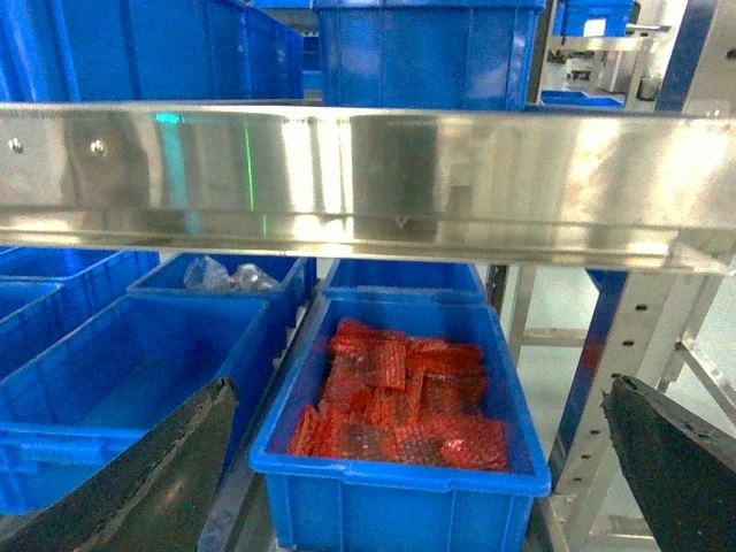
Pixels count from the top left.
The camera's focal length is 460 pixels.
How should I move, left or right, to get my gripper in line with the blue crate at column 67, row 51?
left
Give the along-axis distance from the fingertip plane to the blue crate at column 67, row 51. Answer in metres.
0.338 m
